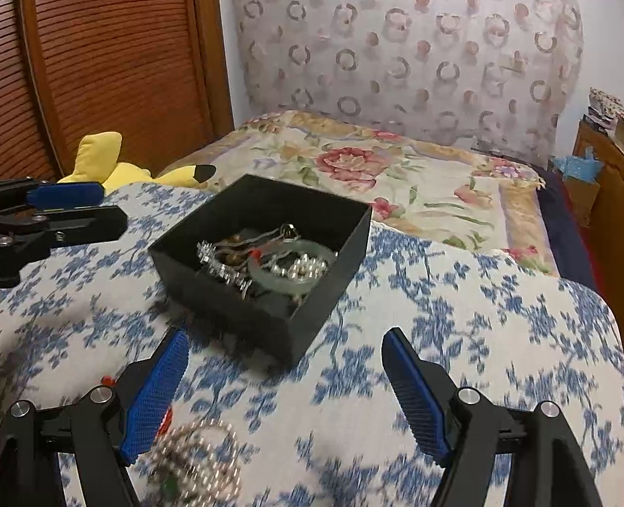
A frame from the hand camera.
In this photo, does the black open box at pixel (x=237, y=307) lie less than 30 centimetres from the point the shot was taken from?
yes
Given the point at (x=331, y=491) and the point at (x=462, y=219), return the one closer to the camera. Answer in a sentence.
That would be the point at (x=331, y=491).
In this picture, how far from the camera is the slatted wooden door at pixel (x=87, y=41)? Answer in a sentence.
The slatted wooden door at pixel (x=87, y=41) sits about 56.0 centimetres away.
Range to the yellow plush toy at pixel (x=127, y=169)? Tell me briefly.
Close to 61.4 centimetres.
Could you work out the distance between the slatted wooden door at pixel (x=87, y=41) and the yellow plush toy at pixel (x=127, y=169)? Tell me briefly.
Around 48.5 centimetres.
